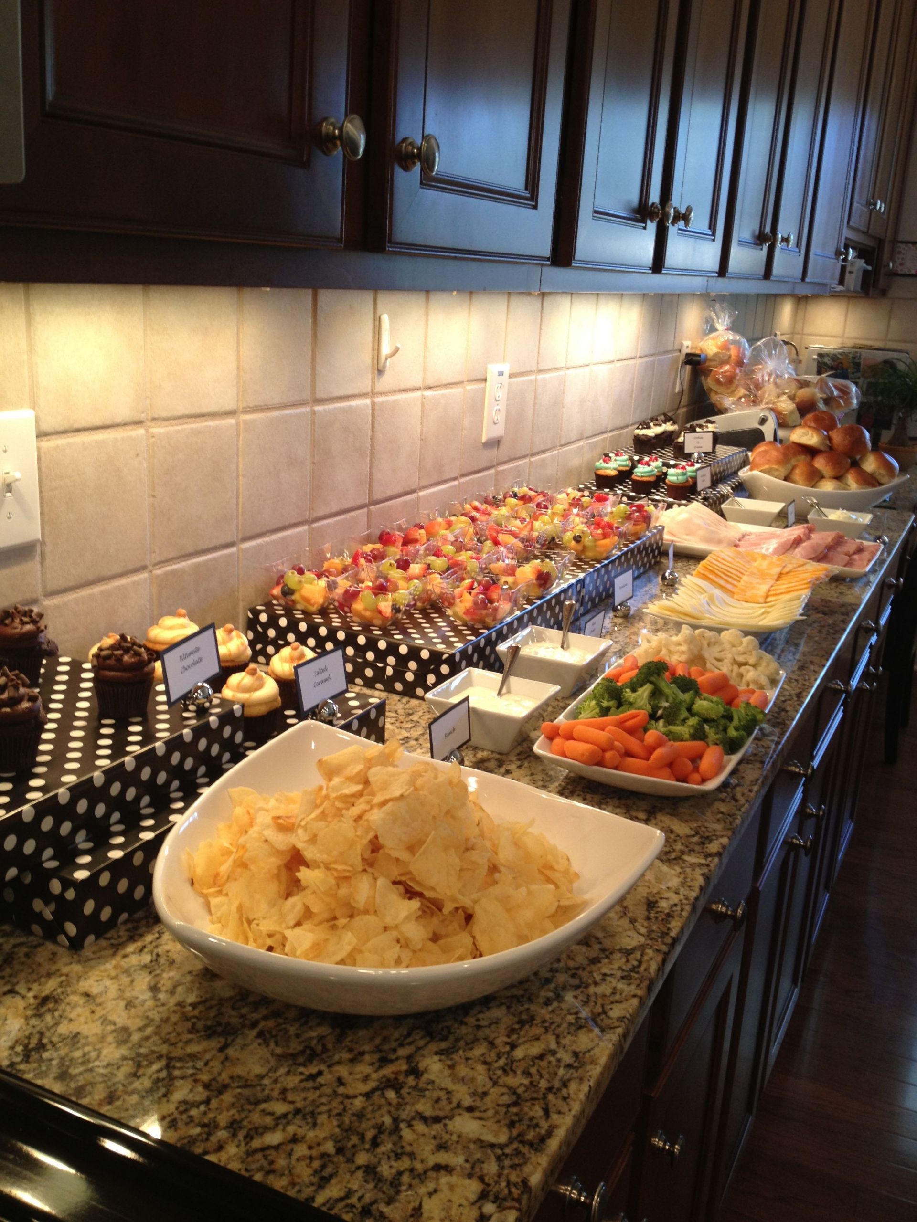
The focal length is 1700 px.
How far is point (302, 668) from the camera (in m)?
1.553
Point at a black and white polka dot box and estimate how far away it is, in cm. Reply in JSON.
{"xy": [434, 631], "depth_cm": 183.1}
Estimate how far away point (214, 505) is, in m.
1.785
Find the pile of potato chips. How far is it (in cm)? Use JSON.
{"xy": [380, 870], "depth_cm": 122.6}
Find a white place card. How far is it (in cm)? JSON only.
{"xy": [190, 662], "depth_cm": 147.5}
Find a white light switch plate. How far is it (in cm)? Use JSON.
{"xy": [495, 401], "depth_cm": 245.2}
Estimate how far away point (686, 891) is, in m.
1.416
